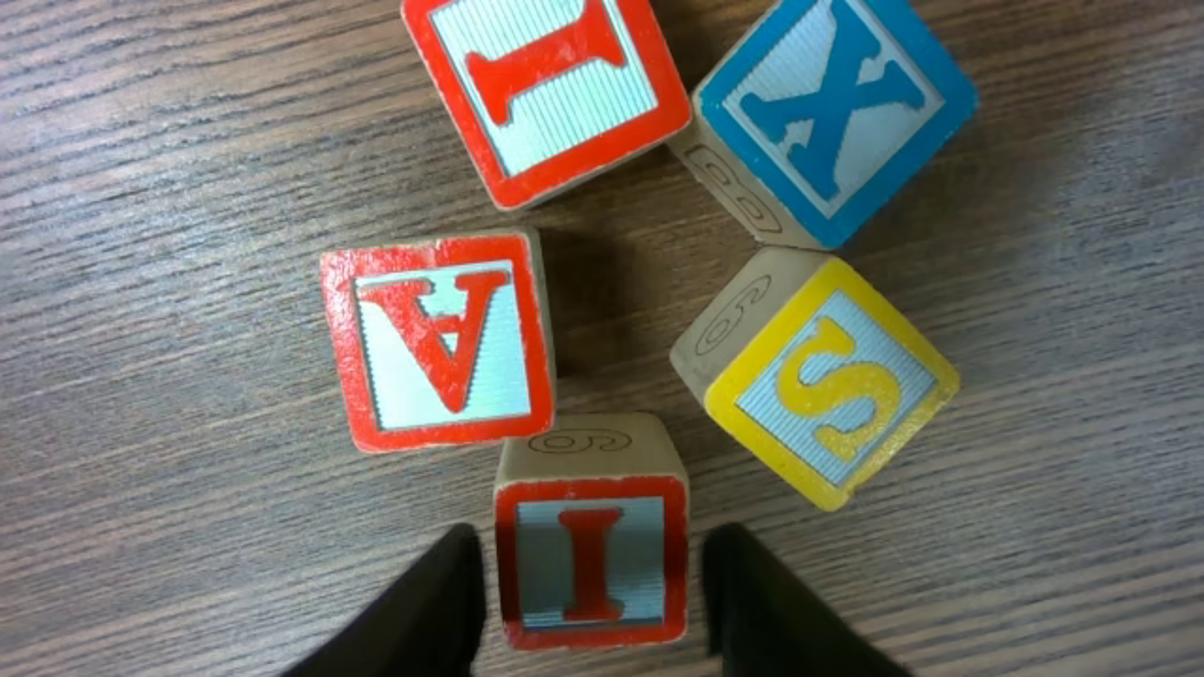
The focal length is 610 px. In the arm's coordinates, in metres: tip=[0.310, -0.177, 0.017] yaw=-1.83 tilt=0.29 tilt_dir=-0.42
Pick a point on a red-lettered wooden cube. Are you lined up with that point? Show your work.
Red-lettered wooden cube: at (554, 74)
Spot straight below the gripper: (597, 556)
Offset right in the image ≈ -0.006 m
Offset up in the image ≈ 0.070 m
Image right, in the arm's axes = (cos(yaw), sin(yaw)) = (cos(-1.83), sin(-1.83)) = (-0.256, -0.967)
Image up, in the arm's axes = (-sin(yaw), cos(yaw)) = (0.967, -0.256)
Move = offset right × image right + offset up × image up = -0.006 × (-0.256, -0.967) + 0.070 × (0.967, -0.256) = (0.069, -0.012) m
New position = tip + move = (0.310, -0.177) + (0.069, -0.012) = (0.379, -0.189) m
Length of the move = √(0.069² + (-0.012)²) = 0.070 m
Lined up (within 0.02 m)? 0.070 ≥ 0.02, so no
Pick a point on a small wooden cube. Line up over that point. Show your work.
Small wooden cube: at (591, 495)
Spot straight below the gripper: (597, 556)
Offset right in the image ≈ -0.001 m
Offset up in the image ≈ 0.011 m
Image right, in the arm's axes = (cos(yaw), sin(yaw)) = (cos(-1.83), sin(-1.83)) = (-0.256, -0.967)
Image up, in the arm's axes = (-sin(yaw), cos(yaw)) = (0.967, -0.256)
Move = offset right × image right + offset up × image up = -0.001 × (-0.256, -0.967) + 0.011 × (0.967, -0.256) = (0.011, -0.002) m
New position = tip + move = (0.310, -0.177) + (0.011, -0.002) = (0.321, -0.179) m
Length of the move = √(0.011² + (-0.002)²) = 0.011 m
Lined up already (within 0.02 m)? 0.011 < 0.02, so yes
